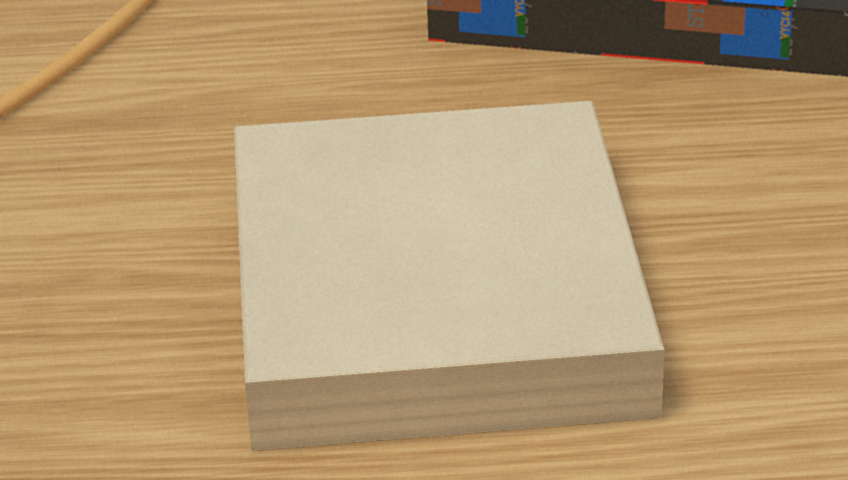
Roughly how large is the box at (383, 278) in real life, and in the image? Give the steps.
Actual size ≈ 9.5 cm
Edges: (241, 289), (638, 260)
Apparent size = √((638 − 241)² + (289 − 260)²) = 398 px
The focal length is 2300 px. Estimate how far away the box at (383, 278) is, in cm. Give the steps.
Depth = focal length × actual size / apparent size = 2300 × 9.5 / 398 = 54.9 cm
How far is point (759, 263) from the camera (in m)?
0.587
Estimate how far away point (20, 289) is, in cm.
58.7
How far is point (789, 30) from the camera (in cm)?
65.6
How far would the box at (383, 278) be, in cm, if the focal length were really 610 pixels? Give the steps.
Depth = focal length × actual size / apparent size = 610 × 9.5 / 398 = 14.6 cm
